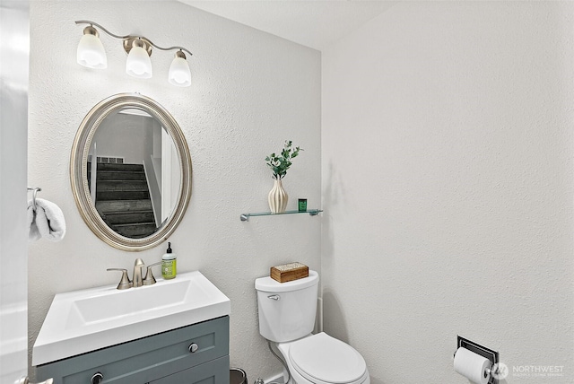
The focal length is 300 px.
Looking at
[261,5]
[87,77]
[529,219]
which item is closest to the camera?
[529,219]

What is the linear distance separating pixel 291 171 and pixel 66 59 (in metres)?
1.38

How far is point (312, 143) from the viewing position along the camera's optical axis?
7.32 ft

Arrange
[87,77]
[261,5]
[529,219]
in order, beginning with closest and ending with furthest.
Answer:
[529,219] < [87,77] < [261,5]

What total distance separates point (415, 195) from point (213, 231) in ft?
3.91

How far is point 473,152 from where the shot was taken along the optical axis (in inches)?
54.9

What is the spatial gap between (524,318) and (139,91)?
2084 mm

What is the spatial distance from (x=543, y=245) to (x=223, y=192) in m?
1.57

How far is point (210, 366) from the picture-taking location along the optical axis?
1.31 m

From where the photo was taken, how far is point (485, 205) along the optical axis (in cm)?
136

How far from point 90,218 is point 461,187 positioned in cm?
181

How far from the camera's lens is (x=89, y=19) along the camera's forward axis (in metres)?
1.46

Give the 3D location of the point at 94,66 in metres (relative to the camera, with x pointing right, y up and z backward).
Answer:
(-0.91, 0.59, -1.40)

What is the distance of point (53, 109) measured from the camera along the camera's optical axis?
1377mm

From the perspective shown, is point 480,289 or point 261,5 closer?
point 480,289

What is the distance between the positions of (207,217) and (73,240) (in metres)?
0.66

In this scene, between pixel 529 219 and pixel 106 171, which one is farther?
pixel 106 171

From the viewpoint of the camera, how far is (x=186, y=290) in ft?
5.16

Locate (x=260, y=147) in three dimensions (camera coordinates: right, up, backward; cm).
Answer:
(-18, 30, -198)

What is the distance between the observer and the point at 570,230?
1115 mm

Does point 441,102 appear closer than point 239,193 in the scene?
Yes

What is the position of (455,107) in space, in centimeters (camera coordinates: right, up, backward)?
(83, 42, -146)

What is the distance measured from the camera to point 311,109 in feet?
7.31
